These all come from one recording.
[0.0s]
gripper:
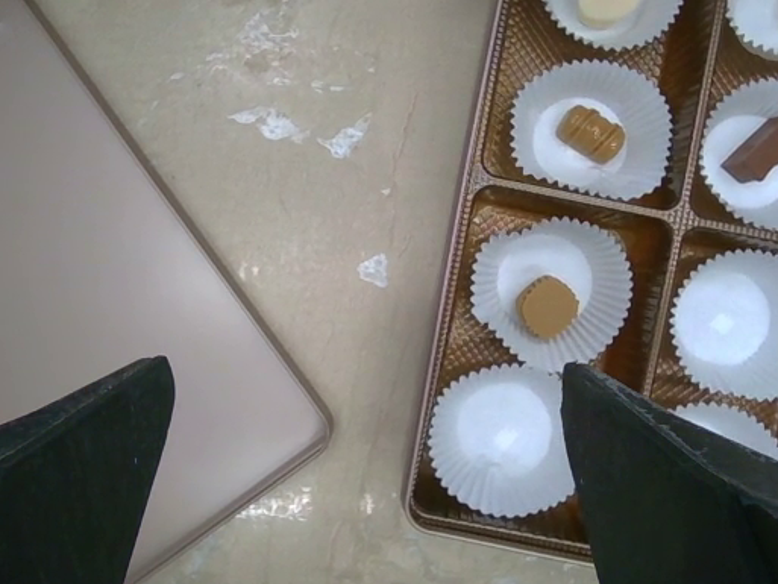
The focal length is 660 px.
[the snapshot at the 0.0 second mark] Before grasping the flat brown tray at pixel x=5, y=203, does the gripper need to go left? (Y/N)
Y.
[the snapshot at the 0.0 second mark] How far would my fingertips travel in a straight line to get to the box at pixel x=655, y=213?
198 millimeters.
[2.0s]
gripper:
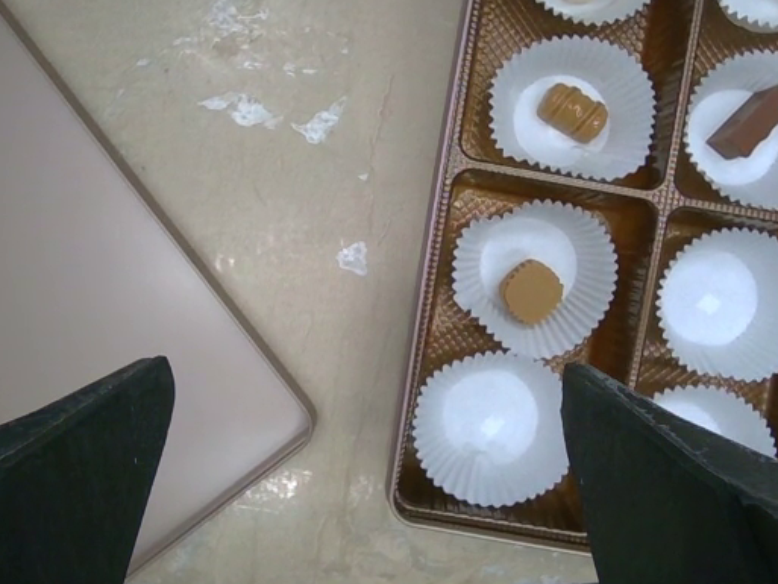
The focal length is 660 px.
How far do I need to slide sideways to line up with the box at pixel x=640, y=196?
114 millimeters to the right.
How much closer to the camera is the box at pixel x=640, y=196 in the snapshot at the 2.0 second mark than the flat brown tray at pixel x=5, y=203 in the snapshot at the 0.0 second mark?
64 millimeters.
